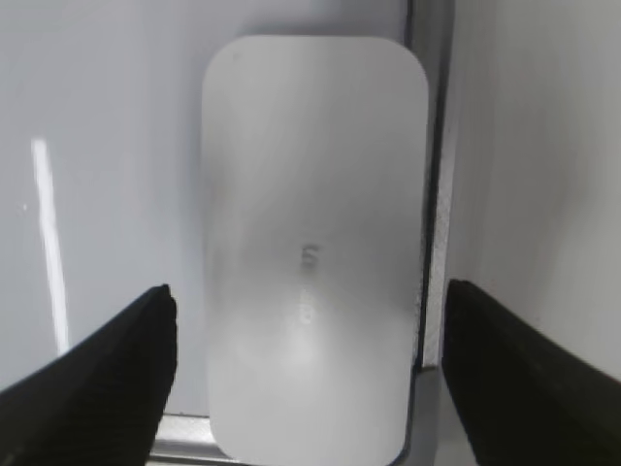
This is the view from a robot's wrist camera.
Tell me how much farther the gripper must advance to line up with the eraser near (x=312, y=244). around 1.0 inches
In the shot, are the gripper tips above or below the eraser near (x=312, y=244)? below
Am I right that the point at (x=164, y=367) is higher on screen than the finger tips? no
